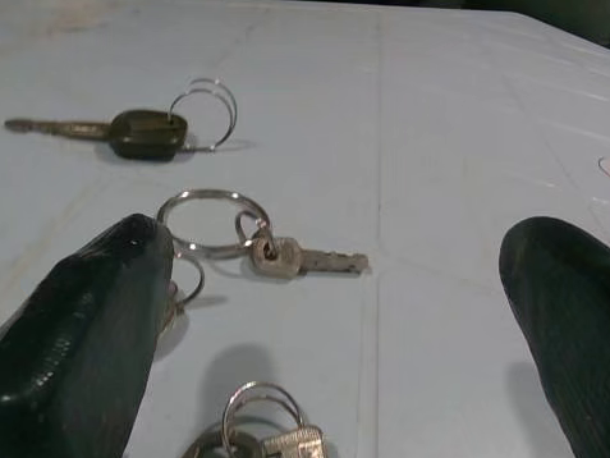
hey which is further back, the spot at (x=95, y=113) or the spot at (x=500, y=58) The spot at (x=500, y=58).
Estimate depth: the spot at (x=547, y=127). I need it in centimetres. ~37.6 centimetres.
Distance of the spot at (x=345, y=334) from the lens? I need it in centimetres. ~16.5 centimetres.
Of the spot at (x=372, y=239) and the spot at (x=262, y=71), which one is farther from the camera? The spot at (x=262, y=71).
What depth would a depth sensor at the camera report for the spot at (x=352, y=257)? I need it in centimetres. ~19.3 centimetres.
Estimate, in the real 3D scene, the distance from the spot at (x=500, y=58) to the spot at (x=262, y=71). I need it in centimetres. ~29.8 centimetres.
how far the spot at (x=95, y=113) from the spot at (x=352, y=257)
I need it in centimetres. ~15.0 centimetres.
